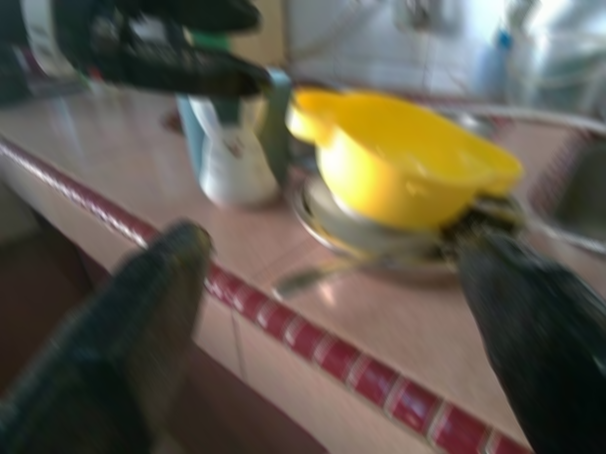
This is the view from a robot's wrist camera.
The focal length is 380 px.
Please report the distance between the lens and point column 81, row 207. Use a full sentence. In this image, the depth of point column 81, row 207 is roughly 327 millimeters.
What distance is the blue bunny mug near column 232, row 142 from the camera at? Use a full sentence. The photo places the blue bunny mug near column 232, row 142 at a depth of 259 millimeters.
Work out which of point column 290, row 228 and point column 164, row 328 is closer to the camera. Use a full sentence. Of point column 290, row 228 and point column 164, row 328, the shallower in depth is point column 164, row 328.
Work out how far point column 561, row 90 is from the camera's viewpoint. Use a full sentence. In camera coordinates, point column 561, row 90 has a depth of 447 millimeters.
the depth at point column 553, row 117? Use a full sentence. From where the picture was taken, point column 553, row 117 is about 465 millimeters away.
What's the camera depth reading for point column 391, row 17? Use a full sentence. The distance between the lens and point column 391, row 17 is 647 millimeters.
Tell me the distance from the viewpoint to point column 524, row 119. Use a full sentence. Point column 524, row 119 is at a depth of 487 millimeters.
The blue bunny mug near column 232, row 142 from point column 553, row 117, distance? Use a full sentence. The direct distance between the blue bunny mug near column 232, row 142 and point column 553, row 117 works out to 414 millimeters.
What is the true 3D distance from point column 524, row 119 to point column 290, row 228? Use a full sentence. Between point column 524, row 119 and point column 290, row 228, the distance is 385 millimeters.
